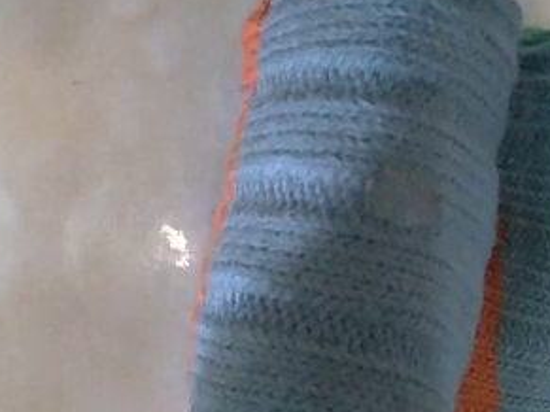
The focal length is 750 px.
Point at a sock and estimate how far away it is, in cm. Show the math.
Pixel: (337, 316)
Endpoints: (207, 284), (473, 332)
Span in pixels = √((473 - 207)² + (332 - 284)²) = 270 px
Real span ≈ 2.8 cm
Distance = focal length · real span / span in pixels = 750 · 2.8 / 270 = 7.8 cm
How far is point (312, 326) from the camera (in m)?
0.07
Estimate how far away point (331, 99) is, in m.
0.08
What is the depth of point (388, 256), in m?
0.07
